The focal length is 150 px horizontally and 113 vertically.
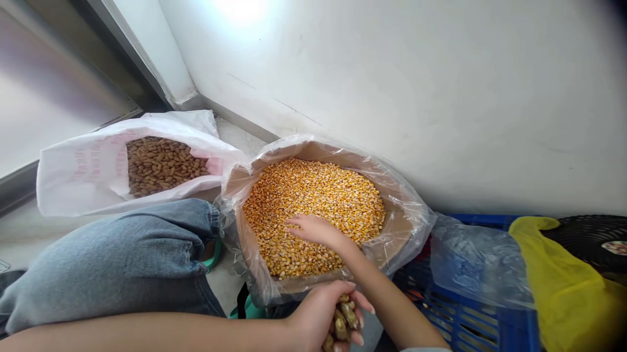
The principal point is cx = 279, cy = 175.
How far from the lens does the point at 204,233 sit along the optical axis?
0.359 metres

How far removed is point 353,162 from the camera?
483mm

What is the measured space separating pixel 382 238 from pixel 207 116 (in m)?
0.833

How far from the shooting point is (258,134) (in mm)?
715

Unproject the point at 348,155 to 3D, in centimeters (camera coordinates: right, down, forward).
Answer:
(19.8, -7.5, 44.6)

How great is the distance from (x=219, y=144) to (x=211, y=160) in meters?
0.143

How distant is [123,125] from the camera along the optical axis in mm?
282

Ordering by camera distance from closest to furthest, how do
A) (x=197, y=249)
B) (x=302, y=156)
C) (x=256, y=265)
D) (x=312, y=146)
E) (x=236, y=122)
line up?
(x=197, y=249)
(x=256, y=265)
(x=312, y=146)
(x=302, y=156)
(x=236, y=122)

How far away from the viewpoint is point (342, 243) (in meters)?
0.268

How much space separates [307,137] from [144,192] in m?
0.554

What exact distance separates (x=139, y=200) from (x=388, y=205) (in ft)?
2.263

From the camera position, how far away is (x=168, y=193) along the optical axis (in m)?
0.404

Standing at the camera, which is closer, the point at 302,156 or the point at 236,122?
the point at 302,156

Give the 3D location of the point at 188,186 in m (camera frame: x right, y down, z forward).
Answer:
(-0.254, 0.045, 0.432)

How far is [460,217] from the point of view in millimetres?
453

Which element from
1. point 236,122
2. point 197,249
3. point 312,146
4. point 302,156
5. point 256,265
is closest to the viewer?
point 197,249

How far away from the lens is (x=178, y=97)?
1.908 ft

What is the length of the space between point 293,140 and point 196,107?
549 millimetres

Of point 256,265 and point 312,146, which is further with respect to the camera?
point 312,146

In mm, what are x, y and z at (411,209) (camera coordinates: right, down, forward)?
(358, 126, 419)

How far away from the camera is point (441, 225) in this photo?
418 mm

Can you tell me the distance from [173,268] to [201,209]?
0.706 feet
